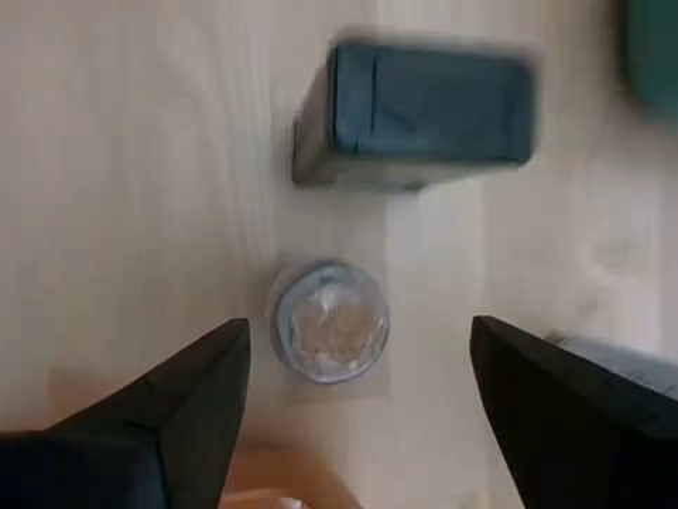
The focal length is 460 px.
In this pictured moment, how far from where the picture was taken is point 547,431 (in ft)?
0.25

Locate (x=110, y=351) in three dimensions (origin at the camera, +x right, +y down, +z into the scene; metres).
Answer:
(-0.092, 0.039, 0.178)

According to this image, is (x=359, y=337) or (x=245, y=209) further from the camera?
(x=245, y=209)

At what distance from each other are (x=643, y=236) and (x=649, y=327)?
0.146 ft

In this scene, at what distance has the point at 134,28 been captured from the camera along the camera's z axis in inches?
6.94

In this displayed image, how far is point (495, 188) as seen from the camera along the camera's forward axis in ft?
0.69

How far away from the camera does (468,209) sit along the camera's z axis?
0.681 feet

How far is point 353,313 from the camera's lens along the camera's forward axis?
0.459 feet

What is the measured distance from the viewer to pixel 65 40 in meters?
0.17

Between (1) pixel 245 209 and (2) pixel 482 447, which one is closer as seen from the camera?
(1) pixel 245 209

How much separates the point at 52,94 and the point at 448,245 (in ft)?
0.57

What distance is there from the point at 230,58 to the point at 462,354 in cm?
16.2

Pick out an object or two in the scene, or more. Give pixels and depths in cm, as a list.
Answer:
- bare wooden table [31,212]: 17.1 cm
- black rectangular tin [430,115]: 11.7 cm

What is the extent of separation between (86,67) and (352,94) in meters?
0.12

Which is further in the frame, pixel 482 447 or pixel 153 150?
pixel 482 447

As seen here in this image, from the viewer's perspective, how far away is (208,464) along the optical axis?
7.6 centimetres

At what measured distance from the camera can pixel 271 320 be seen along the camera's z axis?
15.0cm

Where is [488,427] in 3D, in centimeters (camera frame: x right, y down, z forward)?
(6.9, 8.0, 21.3)
